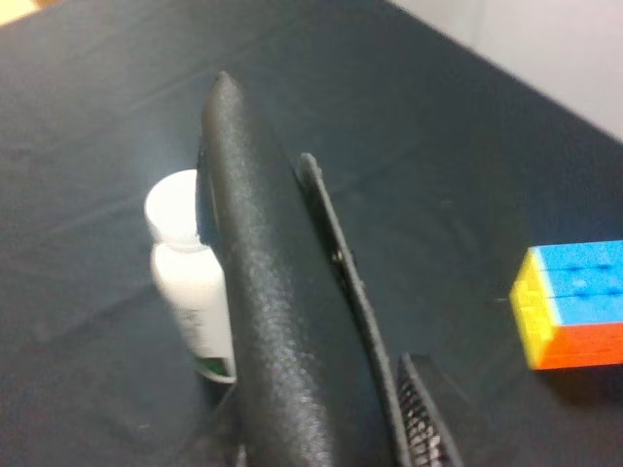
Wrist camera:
what depth is point (x=388, y=124) at
I need it in centimeters. Roughly is fine.
Answer: 54
Please tell me whether point (x=531, y=327) or point (x=165, y=39) is farther from the camera.
Answer: point (x=165, y=39)
Estimate how far from the lens point (x=68, y=423) is. I need it in centimeters. Roughly is fine.
Answer: 37
